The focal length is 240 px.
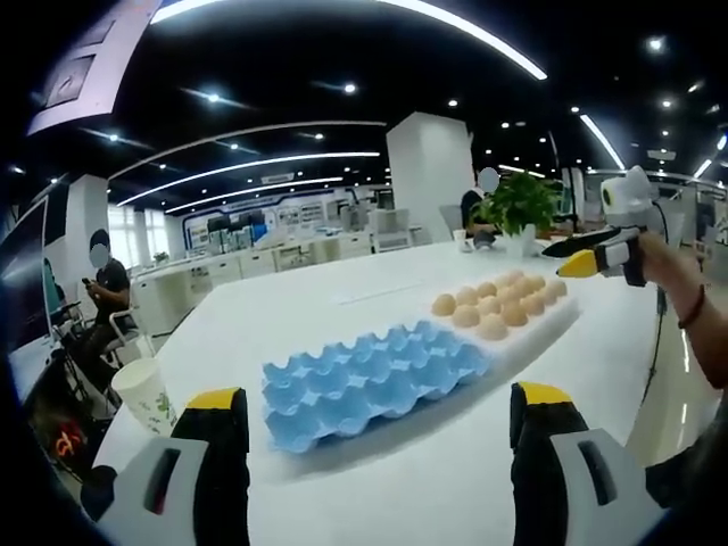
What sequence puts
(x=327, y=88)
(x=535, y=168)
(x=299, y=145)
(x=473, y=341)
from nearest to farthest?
1. (x=473, y=341)
2. (x=327, y=88)
3. (x=299, y=145)
4. (x=535, y=168)

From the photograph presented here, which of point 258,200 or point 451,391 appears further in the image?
point 258,200

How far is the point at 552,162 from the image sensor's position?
14.336ft

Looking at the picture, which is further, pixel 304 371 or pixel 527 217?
pixel 527 217

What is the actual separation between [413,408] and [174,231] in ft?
22.37

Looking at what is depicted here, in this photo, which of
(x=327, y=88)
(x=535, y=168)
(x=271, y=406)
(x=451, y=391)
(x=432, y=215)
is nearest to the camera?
(x=271, y=406)

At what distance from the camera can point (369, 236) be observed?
3.07 metres

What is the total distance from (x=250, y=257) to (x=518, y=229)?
2567mm

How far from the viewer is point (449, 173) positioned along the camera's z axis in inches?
139.40

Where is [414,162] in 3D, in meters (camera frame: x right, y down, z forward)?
(0.658, -1.858, 3.564)

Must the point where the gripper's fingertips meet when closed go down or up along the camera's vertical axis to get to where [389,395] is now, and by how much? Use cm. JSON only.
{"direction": "down", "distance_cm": 6.7}

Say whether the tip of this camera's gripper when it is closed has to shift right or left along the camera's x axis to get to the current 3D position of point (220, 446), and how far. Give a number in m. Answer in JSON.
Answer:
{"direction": "left", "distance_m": 0.047}

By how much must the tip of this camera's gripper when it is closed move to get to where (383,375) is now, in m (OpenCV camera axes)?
(0.013, 0.054, 0.116)

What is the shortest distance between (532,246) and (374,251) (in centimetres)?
237.4

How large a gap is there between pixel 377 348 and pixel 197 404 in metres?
0.23

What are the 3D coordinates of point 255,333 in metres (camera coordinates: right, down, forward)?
(-0.241, 0.116, 0.440)

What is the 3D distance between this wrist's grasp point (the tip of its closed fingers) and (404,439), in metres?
0.12

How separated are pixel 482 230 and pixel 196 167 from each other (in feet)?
18.25

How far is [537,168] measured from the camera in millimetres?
4746

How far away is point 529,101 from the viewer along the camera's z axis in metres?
2.56

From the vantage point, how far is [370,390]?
216 millimetres

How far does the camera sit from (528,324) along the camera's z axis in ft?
0.92

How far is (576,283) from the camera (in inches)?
18.58

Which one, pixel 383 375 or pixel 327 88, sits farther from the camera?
pixel 327 88

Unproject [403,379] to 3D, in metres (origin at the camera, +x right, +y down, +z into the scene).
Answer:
(0.029, 0.102, 0.225)

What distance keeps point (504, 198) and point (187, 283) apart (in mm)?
4128

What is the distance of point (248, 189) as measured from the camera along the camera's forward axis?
5234 mm
